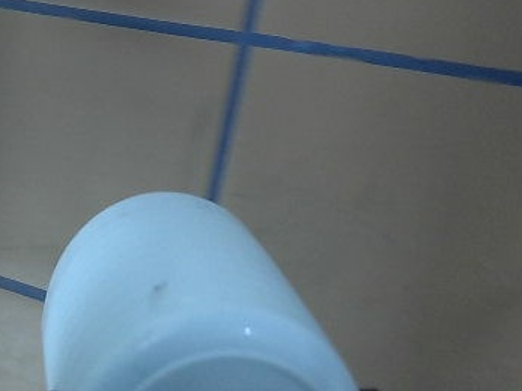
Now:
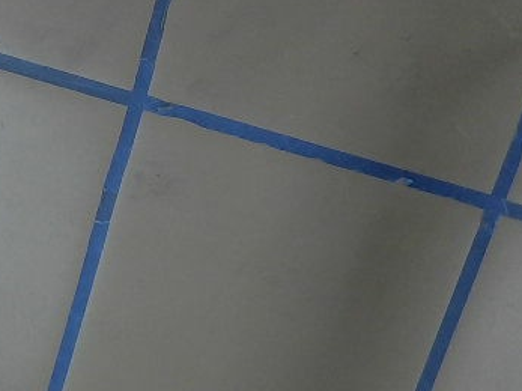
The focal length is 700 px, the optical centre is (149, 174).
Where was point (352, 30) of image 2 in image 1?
[359, 283]
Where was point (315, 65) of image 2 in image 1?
[329, 312]
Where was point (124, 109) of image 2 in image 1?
hidden
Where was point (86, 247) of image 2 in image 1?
out of view
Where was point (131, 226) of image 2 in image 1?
out of view
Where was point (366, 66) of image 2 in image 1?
[375, 314]
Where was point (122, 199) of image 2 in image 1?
out of view
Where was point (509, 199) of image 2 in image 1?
out of view
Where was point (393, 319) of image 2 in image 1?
out of view
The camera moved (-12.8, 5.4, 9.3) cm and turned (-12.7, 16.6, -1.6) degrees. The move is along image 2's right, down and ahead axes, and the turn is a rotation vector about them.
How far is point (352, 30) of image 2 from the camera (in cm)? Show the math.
In image 1: (359, 283)
Lens distortion: small
Without the rotation = (359, 283) rotated by (12.7, -16.6, 1.6) degrees = (148, 127)
Shift in x = 148 − 352 = -204 px
Pixels from centre = 148 − 149 = -1 px
Depth = (focal length × move right − pixels from centre × move ahead) / shift = (700 × (-12.8) − (-1) × 9.3) / (-204) = (-8960 − (-9.3)) / (-204) = -8950.7 / (-204) = 43.9 cm
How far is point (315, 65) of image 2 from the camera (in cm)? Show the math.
In image 1: (329, 312)
Lens distortion: small
Without the rotation = (329, 312) rotated by (12.7, -16.6, 1.6) degrees = (119, 154)
Shift in x = 119 − 315 = -196 px
Pixels from centre = 119 − 149 = -30 px
Depth = (focal length × move right − pixels from centre × move ahead) / shift = (700 × (-12.8) − (-30) × 9.3) / (-196) = (-8960 − (-279)) / (-196) = -8681 / (-196) = 44.3 cm
